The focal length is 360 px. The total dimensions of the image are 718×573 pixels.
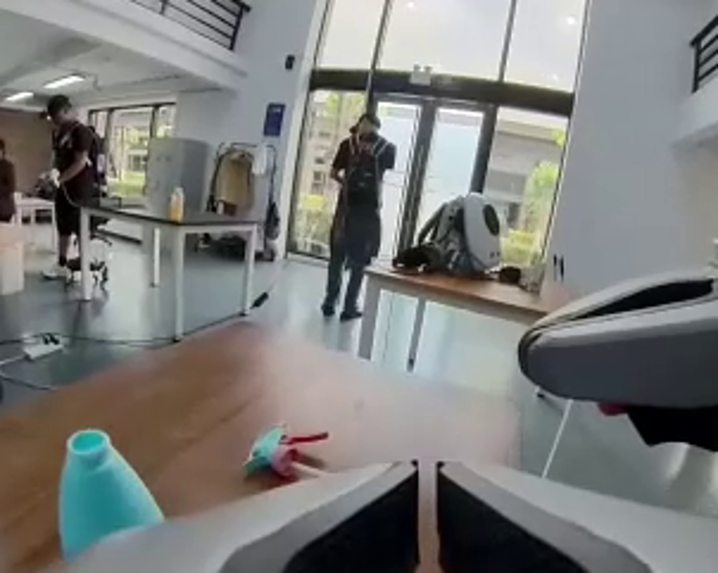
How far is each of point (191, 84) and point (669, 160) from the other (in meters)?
5.839

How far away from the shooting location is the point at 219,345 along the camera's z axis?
25.52 inches

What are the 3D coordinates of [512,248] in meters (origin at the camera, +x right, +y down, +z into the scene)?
(1.731, -0.443, 3.828)

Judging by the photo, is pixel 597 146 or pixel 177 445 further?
pixel 597 146

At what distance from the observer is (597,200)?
3079 millimetres

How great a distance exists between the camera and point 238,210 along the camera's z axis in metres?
4.410

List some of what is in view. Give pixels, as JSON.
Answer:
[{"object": "bottle", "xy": [101, 493]}]

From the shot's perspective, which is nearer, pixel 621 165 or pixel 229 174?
pixel 621 165

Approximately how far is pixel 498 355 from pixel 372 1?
173.72 inches

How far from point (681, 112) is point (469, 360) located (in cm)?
331.3

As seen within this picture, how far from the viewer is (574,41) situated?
10.033ft

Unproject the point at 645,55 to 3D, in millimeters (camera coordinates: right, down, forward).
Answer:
(2810, -2426, 2570)

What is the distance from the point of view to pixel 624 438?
1634 mm

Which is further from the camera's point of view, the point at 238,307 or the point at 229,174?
the point at 229,174

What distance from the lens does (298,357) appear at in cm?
65.1

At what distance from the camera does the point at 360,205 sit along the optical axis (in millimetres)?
2726

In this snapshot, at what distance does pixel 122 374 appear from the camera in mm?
500

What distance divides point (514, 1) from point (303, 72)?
2647mm
